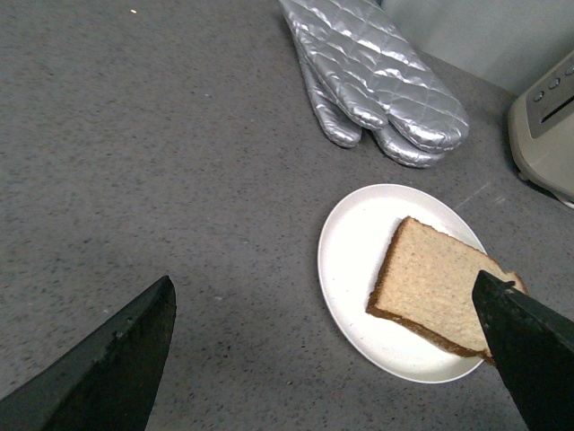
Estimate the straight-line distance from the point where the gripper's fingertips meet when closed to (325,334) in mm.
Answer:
208

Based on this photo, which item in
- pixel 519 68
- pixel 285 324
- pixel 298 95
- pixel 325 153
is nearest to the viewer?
pixel 285 324

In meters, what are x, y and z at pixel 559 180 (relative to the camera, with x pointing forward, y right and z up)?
(0.430, 0.330, 0.049)

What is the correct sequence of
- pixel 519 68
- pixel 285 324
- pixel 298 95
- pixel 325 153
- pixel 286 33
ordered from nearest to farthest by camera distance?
1. pixel 285 324
2. pixel 325 153
3. pixel 298 95
4. pixel 286 33
5. pixel 519 68

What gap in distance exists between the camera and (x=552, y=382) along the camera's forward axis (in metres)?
0.074

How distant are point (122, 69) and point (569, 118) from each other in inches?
19.10

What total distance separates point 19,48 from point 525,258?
570mm

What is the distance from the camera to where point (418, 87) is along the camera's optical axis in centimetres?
42.3

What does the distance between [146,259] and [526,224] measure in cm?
42.3

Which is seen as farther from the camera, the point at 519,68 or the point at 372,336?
the point at 519,68

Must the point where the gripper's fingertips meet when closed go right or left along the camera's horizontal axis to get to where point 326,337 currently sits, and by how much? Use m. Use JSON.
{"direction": "right", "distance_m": 0.023}

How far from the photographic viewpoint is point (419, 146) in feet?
1.299

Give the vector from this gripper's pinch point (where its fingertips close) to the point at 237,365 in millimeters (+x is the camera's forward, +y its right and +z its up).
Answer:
(162, -47, -88)

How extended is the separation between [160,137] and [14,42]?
0.172m

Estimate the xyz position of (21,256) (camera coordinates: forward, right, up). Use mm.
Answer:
(257, -193, -26)

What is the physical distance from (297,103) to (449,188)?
205 mm

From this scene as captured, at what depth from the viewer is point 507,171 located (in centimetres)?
46.3

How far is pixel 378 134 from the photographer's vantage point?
1.336 ft

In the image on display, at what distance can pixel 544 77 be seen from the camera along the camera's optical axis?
452 mm

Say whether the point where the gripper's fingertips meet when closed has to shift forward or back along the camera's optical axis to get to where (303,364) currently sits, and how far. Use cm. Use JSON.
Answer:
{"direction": "forward", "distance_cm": 17.6}

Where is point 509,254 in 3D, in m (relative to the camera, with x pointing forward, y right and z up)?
(0.397, 0.250, -0.038)

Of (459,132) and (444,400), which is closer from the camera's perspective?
(444,400)

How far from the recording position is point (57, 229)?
0.896 feet

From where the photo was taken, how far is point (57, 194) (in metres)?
0.286

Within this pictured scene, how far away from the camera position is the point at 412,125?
0.388 meters

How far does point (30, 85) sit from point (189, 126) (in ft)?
0.477

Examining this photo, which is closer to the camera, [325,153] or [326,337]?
[326,337]
